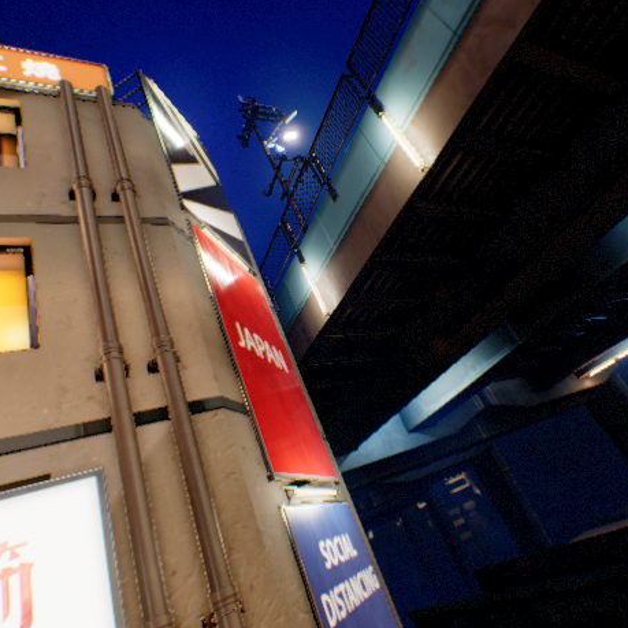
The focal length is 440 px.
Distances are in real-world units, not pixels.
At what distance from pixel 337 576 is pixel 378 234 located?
7.09 m

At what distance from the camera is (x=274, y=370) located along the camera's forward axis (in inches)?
290

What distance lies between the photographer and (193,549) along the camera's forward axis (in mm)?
4175

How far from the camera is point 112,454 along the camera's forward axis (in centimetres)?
440

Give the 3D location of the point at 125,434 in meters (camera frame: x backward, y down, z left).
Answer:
(-4.19, 1.13, 1.78)

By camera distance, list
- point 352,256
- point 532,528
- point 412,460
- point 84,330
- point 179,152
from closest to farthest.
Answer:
point 84,330 < point 179,152 < point 352,256 < point 412,460 < point 532,528

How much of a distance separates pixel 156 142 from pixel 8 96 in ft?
7.38

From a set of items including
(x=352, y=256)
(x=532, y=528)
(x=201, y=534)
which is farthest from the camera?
(x=532, y=528)

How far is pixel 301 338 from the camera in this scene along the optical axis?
1391 centimetres

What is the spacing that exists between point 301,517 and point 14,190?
18.5ft

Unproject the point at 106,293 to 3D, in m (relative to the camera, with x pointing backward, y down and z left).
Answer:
(-5.01, -0.24, 2.37)

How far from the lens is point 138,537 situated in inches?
148

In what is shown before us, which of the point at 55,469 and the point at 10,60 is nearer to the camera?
the point at 55,469

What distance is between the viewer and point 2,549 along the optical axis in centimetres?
350

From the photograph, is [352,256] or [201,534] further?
[352,256]

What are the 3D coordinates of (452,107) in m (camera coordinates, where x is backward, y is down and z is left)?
(-8.07, -3.87, -2.59)

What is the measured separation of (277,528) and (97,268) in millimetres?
3588

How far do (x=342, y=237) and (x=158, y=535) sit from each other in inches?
341

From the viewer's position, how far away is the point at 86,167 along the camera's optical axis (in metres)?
6.11

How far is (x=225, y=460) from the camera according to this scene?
4.77 metres

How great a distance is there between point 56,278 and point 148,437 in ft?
7.56

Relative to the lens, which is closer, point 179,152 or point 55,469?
point 55,469

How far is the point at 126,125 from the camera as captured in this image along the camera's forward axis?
24.8 feet
